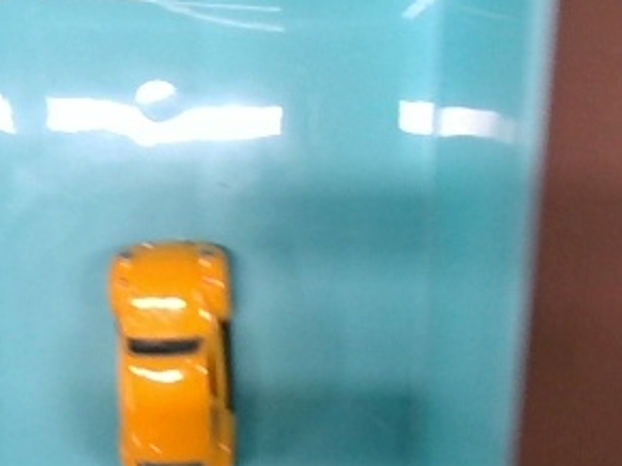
Q: how far is it the car @ (174, 368) to the spot at pixel (445, 193)
(Unit: cm)
A: My estimate is 12.4 centimeters.
Q: How far is the car @ (174, 368) from me, looking through this camera? (Unit: cm)
A: Looks like 30.7 centimeters.
Q: Please give distance of the spot at pixel (358, 174) from the spot at pixel (41, 325). (Unit: cm)
A: 14.7 centimeters
Q: How far is the spot at pixel (319, 92) located from the spot at pixel (82, 26)? (Unit: cm)
A: Best guess: 9.8 centimeters.
